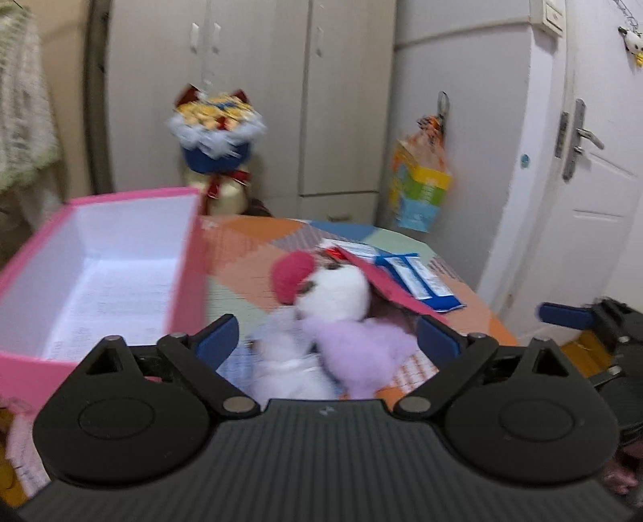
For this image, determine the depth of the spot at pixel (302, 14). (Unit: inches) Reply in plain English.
The camera is separated from the spot at pixel (302, 14) by 31.6 in.
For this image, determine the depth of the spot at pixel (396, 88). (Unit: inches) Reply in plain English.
The camera is separated from the spot at pixel (396, 88) by 42.2 in.
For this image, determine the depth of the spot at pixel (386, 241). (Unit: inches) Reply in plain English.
The camera is separated from the spot at pixel (386, 241) by 21.3 in.
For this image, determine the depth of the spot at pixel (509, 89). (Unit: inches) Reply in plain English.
The camera is separated from the spot at pixel (509, 89) by 21.5 in.
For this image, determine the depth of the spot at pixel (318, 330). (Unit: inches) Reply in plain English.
The camera is separated from the spot at pixel (318, 330) by 10.9 in.
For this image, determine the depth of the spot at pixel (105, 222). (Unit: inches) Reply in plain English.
The camera is separated from the spot at pixel (105, 222) by 13.4 in.
